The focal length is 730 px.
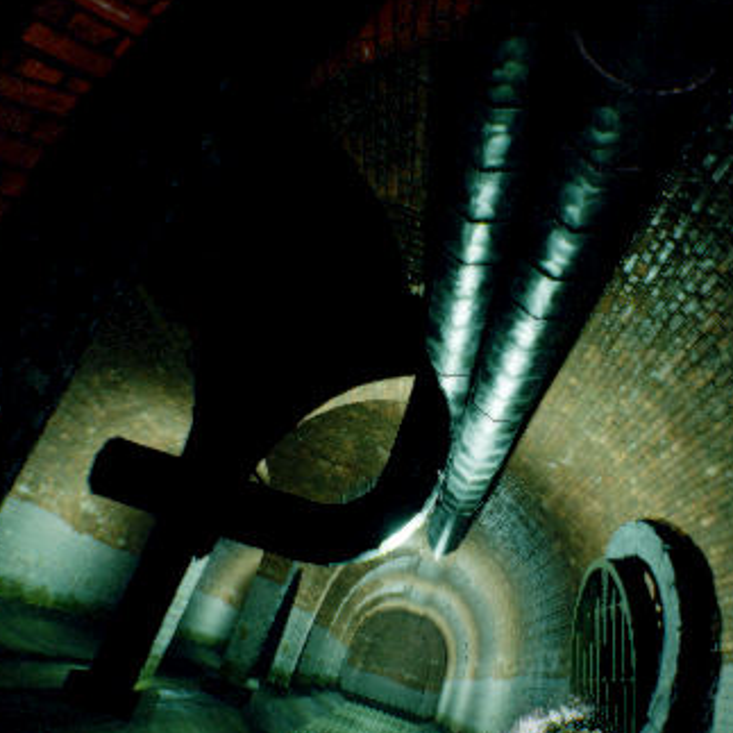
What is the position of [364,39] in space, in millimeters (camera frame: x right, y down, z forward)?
(14, -1315, 3076)

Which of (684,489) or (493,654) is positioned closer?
(684,489)

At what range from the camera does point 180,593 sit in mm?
6711

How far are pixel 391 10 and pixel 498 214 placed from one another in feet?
6.13

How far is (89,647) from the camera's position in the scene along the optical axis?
15.8 meters

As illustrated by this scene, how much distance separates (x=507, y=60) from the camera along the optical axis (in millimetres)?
3548

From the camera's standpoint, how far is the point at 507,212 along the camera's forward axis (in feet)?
15.2

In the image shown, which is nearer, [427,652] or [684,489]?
[684,489]

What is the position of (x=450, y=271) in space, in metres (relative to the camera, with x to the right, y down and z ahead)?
(0.65, -0.70, 5.42)

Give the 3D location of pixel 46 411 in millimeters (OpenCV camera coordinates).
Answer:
(-1022, 156, 2514)

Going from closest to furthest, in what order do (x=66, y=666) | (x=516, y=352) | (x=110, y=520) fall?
1. (x=516, y=352)
2. (x=66, y=666)
3. (x=110, y=520)

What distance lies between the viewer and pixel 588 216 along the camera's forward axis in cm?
375

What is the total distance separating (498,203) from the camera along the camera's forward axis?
456 centimetres

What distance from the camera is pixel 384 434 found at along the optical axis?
10.9 metres

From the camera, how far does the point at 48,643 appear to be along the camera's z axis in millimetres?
13990

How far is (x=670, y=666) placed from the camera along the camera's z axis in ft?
18.8

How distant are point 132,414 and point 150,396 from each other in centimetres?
87

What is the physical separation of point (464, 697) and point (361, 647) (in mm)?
12434

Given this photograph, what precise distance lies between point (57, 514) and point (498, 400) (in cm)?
1126

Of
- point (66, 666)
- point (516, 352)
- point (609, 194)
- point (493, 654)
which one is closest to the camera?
point (609, 194)

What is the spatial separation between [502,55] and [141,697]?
18.6 ft

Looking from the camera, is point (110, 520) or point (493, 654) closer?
point (110, 520)

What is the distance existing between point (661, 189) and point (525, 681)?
1119cm
